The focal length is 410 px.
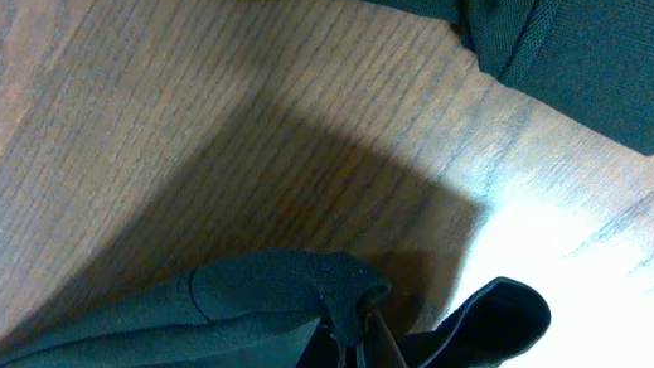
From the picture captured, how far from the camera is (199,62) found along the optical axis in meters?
0.169

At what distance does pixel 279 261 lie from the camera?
0.521ft

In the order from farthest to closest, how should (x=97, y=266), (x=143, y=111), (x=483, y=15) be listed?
(x=97, y=266) > (x=143, y=111) > (x=483, y=15)

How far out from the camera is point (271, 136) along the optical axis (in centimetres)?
17.2

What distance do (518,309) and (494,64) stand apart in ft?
0.336

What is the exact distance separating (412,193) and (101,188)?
13.8cm

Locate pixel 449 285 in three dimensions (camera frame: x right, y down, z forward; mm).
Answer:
(55, 45, 178)

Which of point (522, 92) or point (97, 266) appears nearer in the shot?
point (522, 92)

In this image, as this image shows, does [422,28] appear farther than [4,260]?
No

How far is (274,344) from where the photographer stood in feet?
0.604

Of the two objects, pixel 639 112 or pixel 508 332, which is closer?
pixel 639 112

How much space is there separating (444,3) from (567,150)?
0.077 m

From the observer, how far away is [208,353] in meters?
0.187

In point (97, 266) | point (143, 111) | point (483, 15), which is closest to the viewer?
point (483, 15)

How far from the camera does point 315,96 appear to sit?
0.545 feet

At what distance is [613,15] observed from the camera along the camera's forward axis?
0.387 ft

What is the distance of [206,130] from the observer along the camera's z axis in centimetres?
17.6

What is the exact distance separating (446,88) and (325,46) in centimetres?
5.0

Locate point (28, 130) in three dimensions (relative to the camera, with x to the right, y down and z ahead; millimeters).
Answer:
(-130, -23, 186)

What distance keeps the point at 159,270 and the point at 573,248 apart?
0.186 metres

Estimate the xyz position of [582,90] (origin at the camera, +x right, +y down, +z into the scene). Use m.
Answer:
(0.085, -0.031, 0.131)

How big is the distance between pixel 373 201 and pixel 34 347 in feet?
0.615

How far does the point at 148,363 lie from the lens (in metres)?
0.196
